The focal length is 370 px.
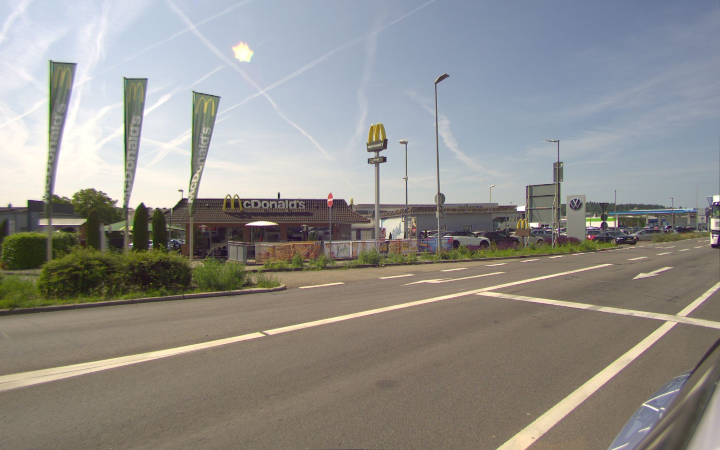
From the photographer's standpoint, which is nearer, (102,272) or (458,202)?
(102,272)

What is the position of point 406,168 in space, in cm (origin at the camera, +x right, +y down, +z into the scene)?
(369, -362, 2678)

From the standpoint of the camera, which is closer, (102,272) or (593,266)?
(102,272)

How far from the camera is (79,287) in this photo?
27.6 feet

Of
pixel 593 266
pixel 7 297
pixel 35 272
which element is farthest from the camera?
pixel 593 266

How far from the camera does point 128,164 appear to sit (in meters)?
18.1

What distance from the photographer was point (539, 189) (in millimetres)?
25016

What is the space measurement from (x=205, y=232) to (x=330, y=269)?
18.4 m

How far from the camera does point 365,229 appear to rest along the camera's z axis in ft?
199

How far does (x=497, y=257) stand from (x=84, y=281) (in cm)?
1650

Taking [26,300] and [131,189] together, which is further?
[131,189]

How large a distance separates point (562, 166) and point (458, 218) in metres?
18.4

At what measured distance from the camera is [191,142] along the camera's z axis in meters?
20.5

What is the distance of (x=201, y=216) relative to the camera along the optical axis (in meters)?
27.4

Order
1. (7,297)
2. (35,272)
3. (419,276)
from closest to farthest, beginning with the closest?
(7,297) → (35,272) → (419,276)

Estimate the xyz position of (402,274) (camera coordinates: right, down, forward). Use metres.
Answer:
(1.61, 1.76, 12.76)

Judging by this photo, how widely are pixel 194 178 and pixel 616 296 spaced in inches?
750

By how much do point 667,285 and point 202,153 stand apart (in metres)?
20.3

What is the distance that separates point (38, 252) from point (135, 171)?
18.1ft

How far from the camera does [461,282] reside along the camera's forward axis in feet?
33.4

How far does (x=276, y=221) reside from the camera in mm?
27503

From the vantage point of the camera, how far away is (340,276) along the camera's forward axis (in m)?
12.2

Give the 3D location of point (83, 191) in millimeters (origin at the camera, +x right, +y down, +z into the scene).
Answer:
(-55537, -5655, 76149)
